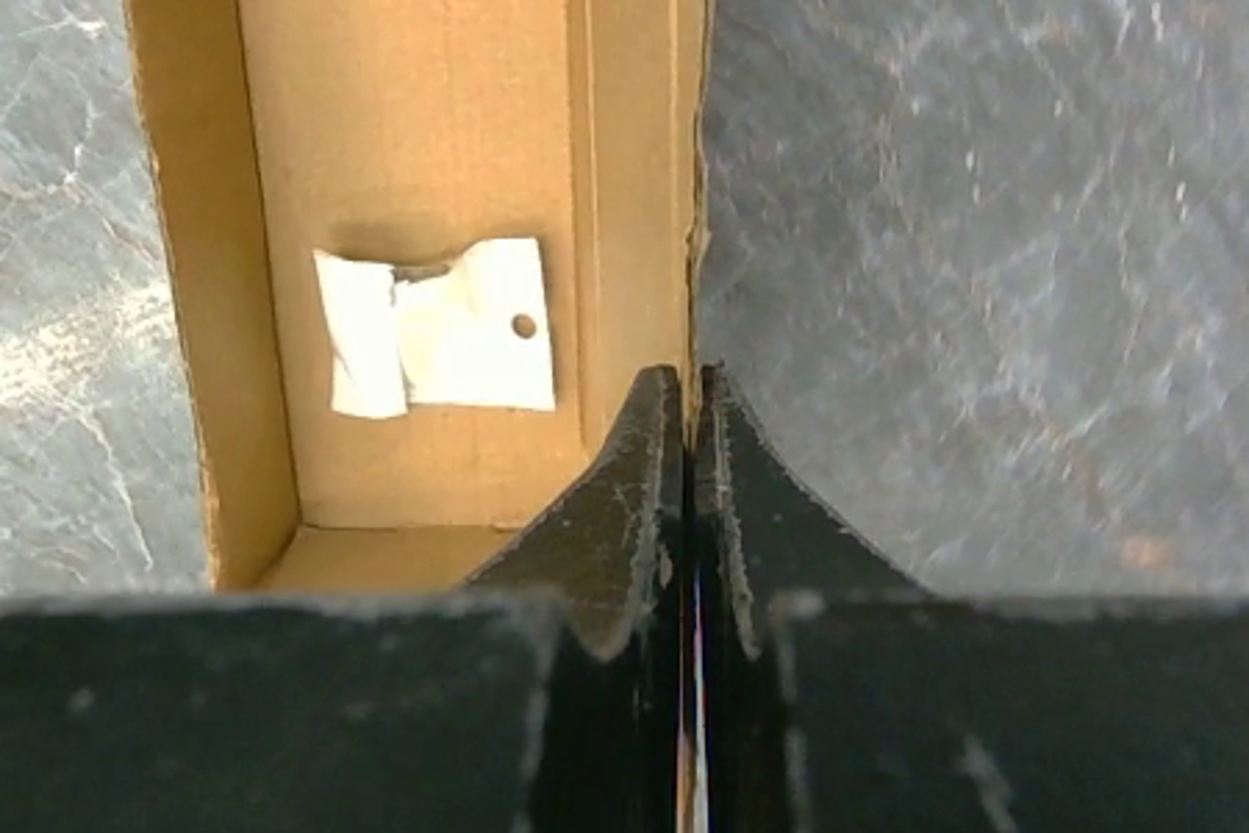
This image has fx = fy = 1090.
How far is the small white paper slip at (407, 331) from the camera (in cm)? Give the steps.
Real size ≈ 5.9 cm
Edge pixels: (330, 337), (547, 323)
Apparent size = √((547 - 330)² + (337 - 323)²) = 217 px
Depth = focal length × real size / apparent size = 1090 × 5.9 / 217 = 29.6 cm
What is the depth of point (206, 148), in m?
0.263
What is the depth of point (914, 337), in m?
0.351
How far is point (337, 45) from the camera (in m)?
0.279
